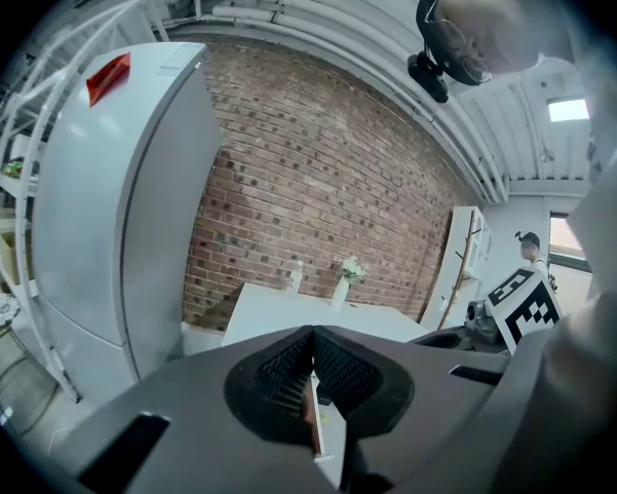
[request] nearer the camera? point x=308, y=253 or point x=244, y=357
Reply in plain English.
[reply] Depth-wise, of point x=308, y=253 and point x=244, y=357, the nearer is point x=244, y=357.
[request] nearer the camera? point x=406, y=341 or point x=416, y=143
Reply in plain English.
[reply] Depth-wise, of point x=406, y=341 and point x=416, y=143, the nearer is point x=406, y=341.
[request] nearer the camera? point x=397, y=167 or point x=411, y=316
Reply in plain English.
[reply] Depth-wise, of point x=397, y=167 and point x=411, y=316, the nearer is point x=397, y=167.
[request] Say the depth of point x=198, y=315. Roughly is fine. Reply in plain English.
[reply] In this image, the depth of point x=198, y=315 is roughly 805 millimeters.
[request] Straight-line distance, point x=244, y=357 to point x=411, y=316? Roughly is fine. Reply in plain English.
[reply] Point x=411, y=316 lies at a distance from point x=244, y=357 of about 1830 millimeters.
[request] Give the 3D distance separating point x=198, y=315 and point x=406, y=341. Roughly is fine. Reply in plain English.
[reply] The distance of point x=198, y=315 from point x=406, y=341 is about 1215 millimeters.
